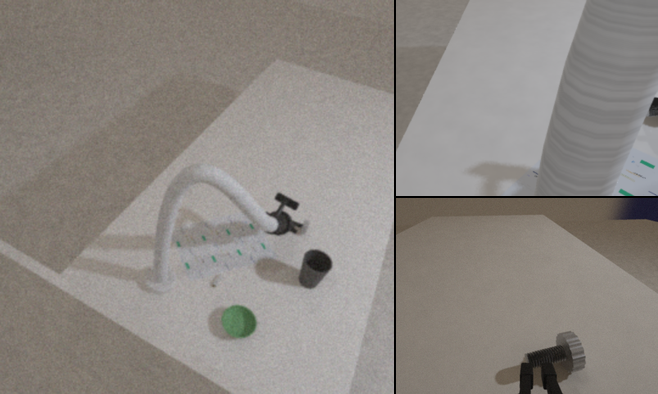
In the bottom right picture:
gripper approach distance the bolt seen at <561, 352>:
4 centimeters
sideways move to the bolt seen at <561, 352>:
3 centimeters to the right
